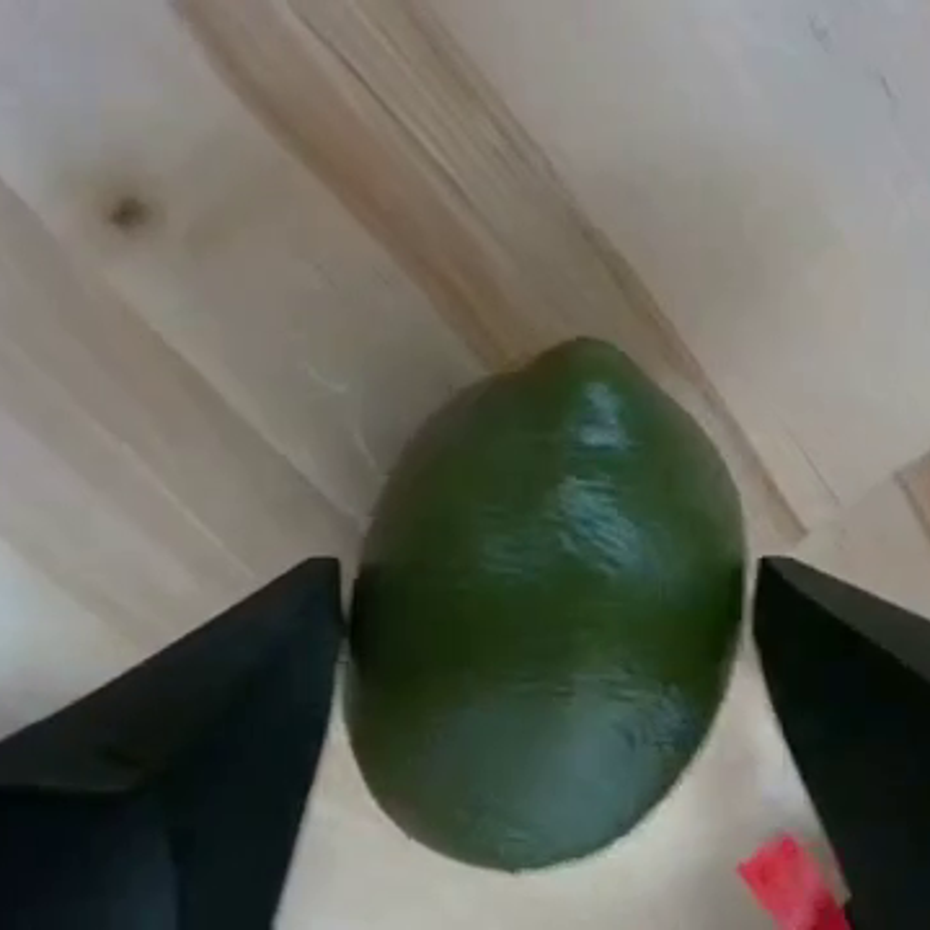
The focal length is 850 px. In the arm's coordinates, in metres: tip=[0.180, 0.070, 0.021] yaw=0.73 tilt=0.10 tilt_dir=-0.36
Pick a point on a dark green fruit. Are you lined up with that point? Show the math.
Dark green fruit: pixel (554, 556)
Spot straight below the gripper: (573, 604)
Gap right in the picture ≈ -0.004 m
Gap up in the picture ≈ 0.012 m
Picture right, in the arm's axes = (cos(yaw), sin(yaw)) = (cos(0.73), sin(0.73)) = (0.745, 0.667)
Picture up, in the arm's axes = (-sin(yaw), cos(yaw)) = (-0.667, 0.745)
Move = gap right · picture right + gap up · picture up = -0.004 · (0.745, 0.667) + 0.012 · (-0.667, 0.745) = (-0.011, 0.006) m
New position = tip + move = (0.180, 0.070) + (-0.011, 0.006) = (0.169, 0.076) m
Length of the move = √((-0.011)² + 0.006²) = 0.013 m
Lined up (within 0.02 m)? 0.013 < 0.02, so yes
